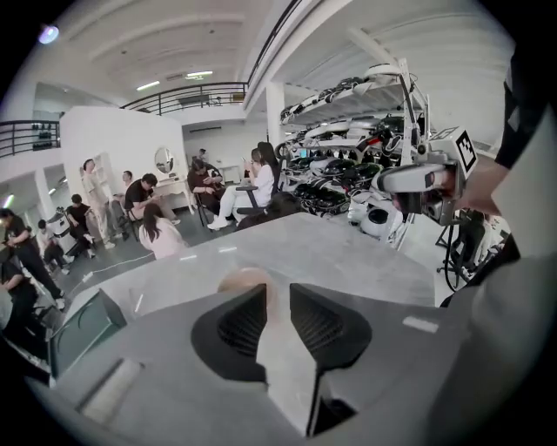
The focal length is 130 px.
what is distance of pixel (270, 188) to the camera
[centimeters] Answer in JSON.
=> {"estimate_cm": 150.5}
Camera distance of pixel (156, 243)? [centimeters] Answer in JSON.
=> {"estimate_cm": 94.1}
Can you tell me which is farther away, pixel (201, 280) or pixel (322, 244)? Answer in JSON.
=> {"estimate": "pixel (322, 244)"}
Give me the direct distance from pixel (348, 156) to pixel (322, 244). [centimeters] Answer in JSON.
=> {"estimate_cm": 173.6}
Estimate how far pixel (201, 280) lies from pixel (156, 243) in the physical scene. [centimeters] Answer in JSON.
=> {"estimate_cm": 109.5}
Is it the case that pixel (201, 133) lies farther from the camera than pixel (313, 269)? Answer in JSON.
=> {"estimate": true}
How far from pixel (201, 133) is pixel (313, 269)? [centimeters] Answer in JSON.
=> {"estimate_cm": 579.4}
